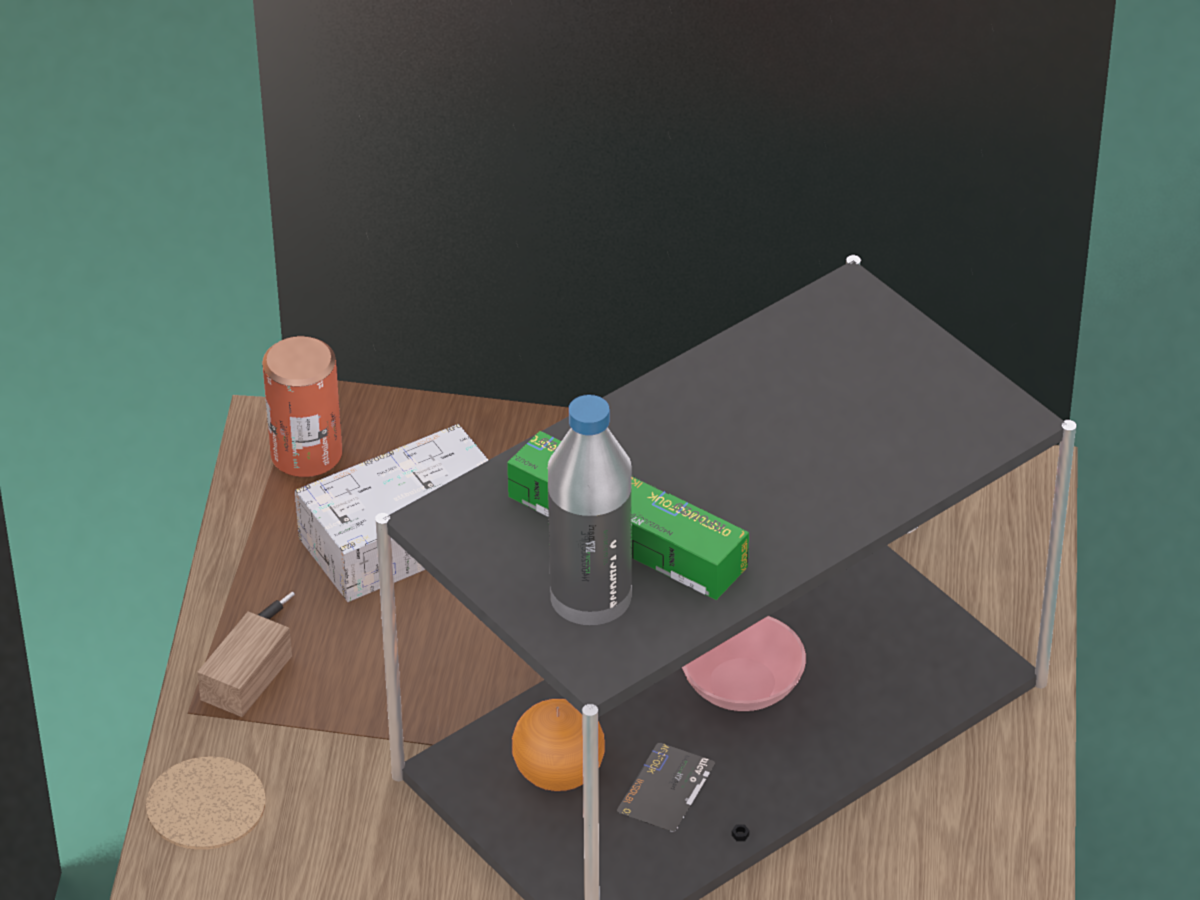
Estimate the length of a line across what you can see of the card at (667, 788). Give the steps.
Actual size: about 5.2 cm
Edges: (640, 772), (691, 802)
Apparent size = sqrt((691 - 640)^2 + (802 - 772)^2) = 59 px
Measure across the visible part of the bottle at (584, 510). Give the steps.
Actual size: about 6.3 cm
Edges: (548, 510), (631, 510)
Apparent size = 631 - 548 = 83 px
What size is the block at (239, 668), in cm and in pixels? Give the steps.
Actual size: about 9.1 cm
Edges: (211, 704), (277, 623)
Apparent size = sqrt((277 - 211)^2 + (704 - 623)^2) = 104 px
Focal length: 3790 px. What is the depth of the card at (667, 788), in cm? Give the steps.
Distance = focal length * actual size / apparent size = 3790 * 5.2 / 59 = 334.0 cm
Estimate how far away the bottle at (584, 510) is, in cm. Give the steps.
Distance = focal length * actual size / apparent size = 3790 * 6.3 / 83 = 287.7 cm
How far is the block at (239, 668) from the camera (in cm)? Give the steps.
Distance = focal length * actual size / apparent size = 3790 * 9.1 / 104 = 331.6 cm
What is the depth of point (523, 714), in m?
3.183
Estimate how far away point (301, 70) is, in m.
3.660
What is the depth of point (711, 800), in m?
3.182
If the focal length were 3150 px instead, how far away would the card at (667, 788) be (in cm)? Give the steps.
Distance = focal length * actual size / apparent size = 3150 * 5.2 / 59 = 277.6 cm
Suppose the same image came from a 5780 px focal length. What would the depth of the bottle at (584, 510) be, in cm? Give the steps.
Distance = focal length * actual size / apparent size = 5780 * 6.3 / 83 = 438.7 cm
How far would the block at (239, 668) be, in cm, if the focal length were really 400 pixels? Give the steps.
Distance = focal length * actual size / apparent size = 400 * 9.1 / 104 = 35.0 cm
